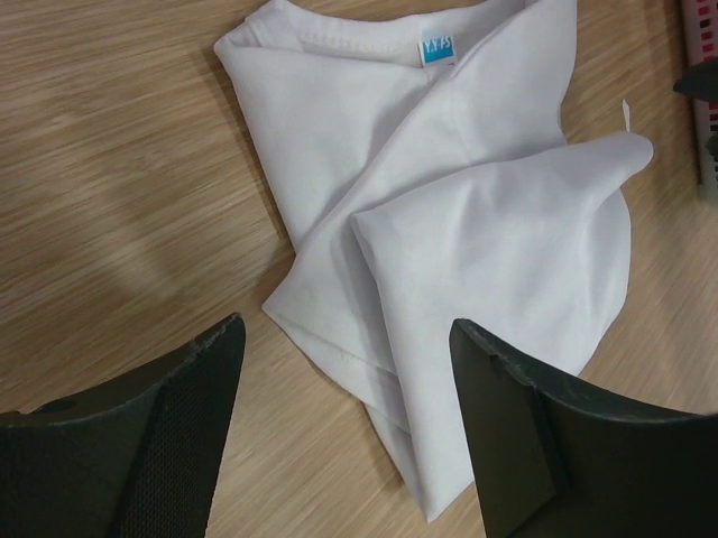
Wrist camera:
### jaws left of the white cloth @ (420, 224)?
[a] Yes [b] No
a

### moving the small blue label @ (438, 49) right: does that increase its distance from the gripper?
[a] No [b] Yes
b

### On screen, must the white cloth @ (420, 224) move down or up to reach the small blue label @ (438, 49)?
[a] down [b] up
b

